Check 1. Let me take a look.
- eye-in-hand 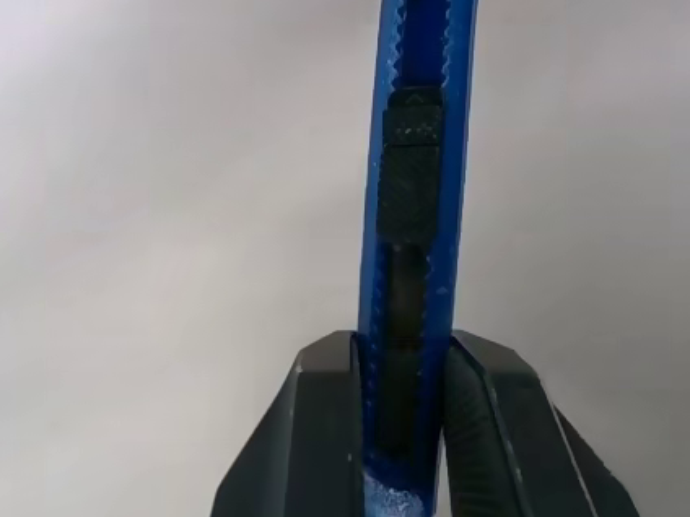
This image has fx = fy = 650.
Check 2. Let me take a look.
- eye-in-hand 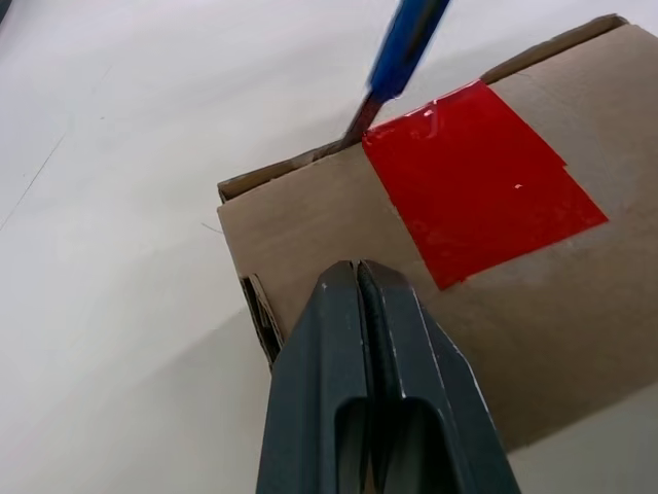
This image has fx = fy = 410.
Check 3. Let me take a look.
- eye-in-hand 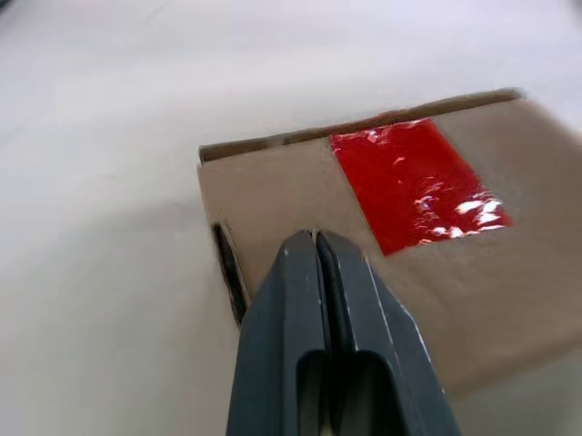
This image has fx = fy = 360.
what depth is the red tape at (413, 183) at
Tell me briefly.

The camera is 121 millimeters from the red tape at (413, 183).

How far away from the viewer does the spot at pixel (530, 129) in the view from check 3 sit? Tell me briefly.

140 millimeters or so.

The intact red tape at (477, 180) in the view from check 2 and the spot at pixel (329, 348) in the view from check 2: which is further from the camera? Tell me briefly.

The intact red tape at (477, 180) in the view from check 2.

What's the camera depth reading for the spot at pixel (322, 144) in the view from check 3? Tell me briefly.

It's roughly 132 millimeters from the lens.

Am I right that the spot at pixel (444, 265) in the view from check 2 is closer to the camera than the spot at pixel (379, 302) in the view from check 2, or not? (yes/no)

no

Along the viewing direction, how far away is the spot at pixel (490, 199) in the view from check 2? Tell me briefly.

It's 104 millimeters away.

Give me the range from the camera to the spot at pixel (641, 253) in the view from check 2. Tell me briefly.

I'd say 94 millimeters.

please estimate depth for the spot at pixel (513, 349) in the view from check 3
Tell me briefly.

Its depth is about 88 millimeters.

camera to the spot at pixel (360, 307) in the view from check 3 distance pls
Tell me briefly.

Maybe 64 millimeters.

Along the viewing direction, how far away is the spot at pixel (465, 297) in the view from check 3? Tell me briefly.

Looks like 97 millimeters.

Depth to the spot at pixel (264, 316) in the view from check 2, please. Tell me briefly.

Looks like 107 millimeters.

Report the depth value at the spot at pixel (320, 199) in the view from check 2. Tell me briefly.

That's 116 millimeters.

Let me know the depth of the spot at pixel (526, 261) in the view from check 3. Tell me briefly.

104 millimeters, roughly.

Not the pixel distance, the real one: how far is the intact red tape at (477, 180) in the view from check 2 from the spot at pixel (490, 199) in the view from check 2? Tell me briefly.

Estimated: 7 millimeters.

